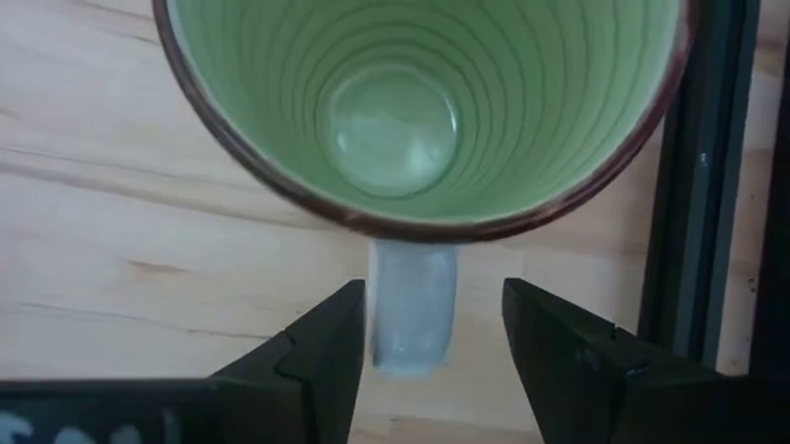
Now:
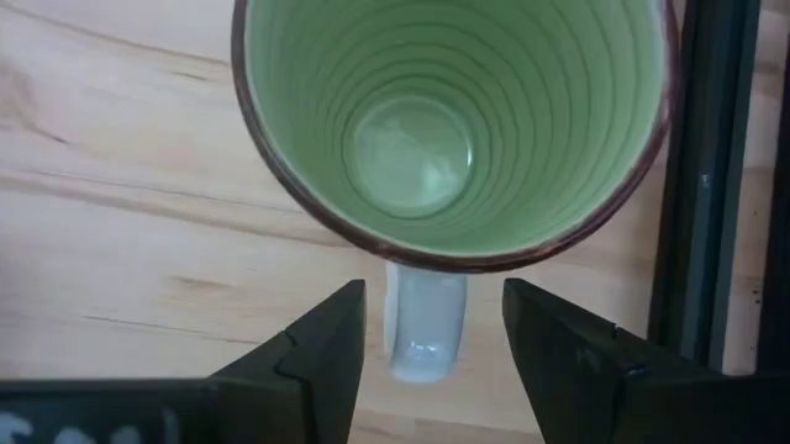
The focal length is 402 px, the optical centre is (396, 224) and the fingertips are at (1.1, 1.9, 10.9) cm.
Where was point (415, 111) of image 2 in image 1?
[393, 80]
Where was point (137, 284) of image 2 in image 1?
[87, 269]
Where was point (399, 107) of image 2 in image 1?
[377, 74]
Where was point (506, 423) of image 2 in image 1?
[498, 421]
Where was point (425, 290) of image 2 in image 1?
[407, 269]
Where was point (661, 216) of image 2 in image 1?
[654, 201]
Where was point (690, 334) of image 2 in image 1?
[684, 324]
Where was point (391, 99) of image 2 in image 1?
[368, 63]
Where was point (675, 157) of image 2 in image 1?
[671, 136]
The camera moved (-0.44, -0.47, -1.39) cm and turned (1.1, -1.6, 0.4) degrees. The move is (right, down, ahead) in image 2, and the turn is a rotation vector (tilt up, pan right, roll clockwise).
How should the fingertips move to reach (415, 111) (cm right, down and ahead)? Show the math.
Match in image 1: (393, 80)
Lens distortion: small
Corrected for the turn = (393, 80) rotated by (-1.1, 1.6, -0.4) degrees = (403, 89)
Shift in y = 89 − 111 = -22 px
Pixels from centre = 89 − 224 = -135 px
Depth = (focal length × move down − pixels from centre × move ahead) / shift = (402 × (-0.47) − (-135) × (-1.39)) / (-22) = (-188.94 − 187.65) / (-22) = -376.59 / (-22) = 17.1 cm
Right of the camera = (x − centre x) × depth / focal length = (415 − 396) × 17.1 / 402 = 0.8 cm
Down from the camera = (y − centre y) × depth / focal length = (111 − 224) × 17.1 / 402 = -4.8 cm
From the fingertips = (right, down, depth) − fingertips = (0.8, -4.8, 17.1) − (1.1, 1.9, 10.9) = (-0.3, -6.7, 6.2) cm
Between the fingers? no
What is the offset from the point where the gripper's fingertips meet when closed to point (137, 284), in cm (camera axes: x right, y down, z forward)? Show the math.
Match in image 1: (87, 269)
Lens distortion: small
Corrected for the turn = (87, 269) rotated by (-1.1, 1.6, -0.4) degrees = (104, 278)
Shift in x = 104 − 137 = -33 px
Pixels from centre = 104 − 396 = -292 px
Depth = (focal length × move right − pixels from centre × move ahead) / shift = (402 × (-0.44) − (-292) × (-1.39)) / (-33) = (-176.88 − 405.88) / (-33) = -582.76 / (-33) = 17.7 cm
Right of the camera = (x − centre x) × depth / focal length = (137 − 396) × 17.7 / 402 = -11.4 cm
Down from the camera = (y − centre y) × depth / focal length = (284 − 224) × 17.7 / 402 = 2.6 cm
From the fingertips = (right, down, depth) − fingertips = (-11.4, 2.6, 17.7) − (1.1, 1.9, 10.9) = (-12.5, 0.7, 6.8) cm
Between the fingers? no
